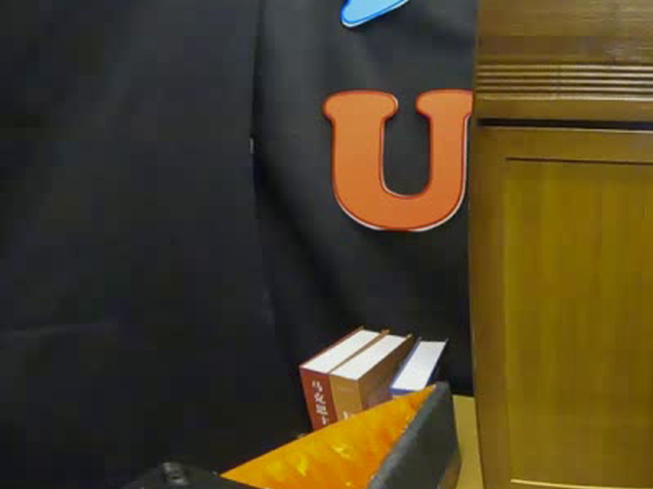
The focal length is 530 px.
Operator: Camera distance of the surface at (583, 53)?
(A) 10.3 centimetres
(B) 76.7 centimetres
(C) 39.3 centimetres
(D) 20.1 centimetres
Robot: (C) 39.3 centimetres
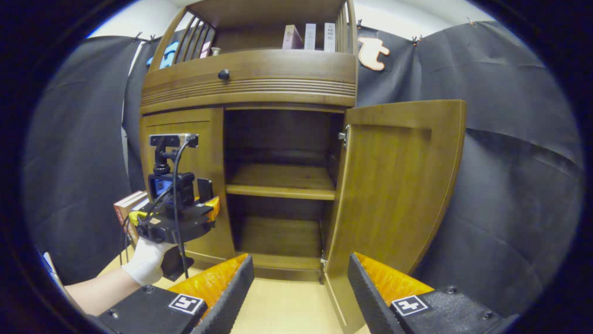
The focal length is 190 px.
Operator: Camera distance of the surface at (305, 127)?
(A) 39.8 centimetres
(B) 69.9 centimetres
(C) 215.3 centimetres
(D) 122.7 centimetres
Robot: (B) 69.9 centimetres
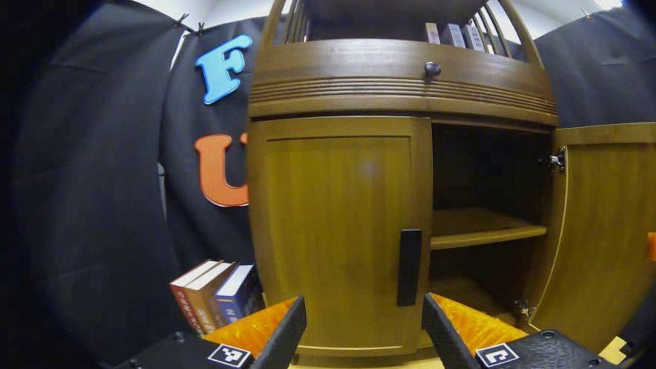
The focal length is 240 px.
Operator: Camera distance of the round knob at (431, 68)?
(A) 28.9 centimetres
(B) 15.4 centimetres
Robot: (A) 28.9 centimetres
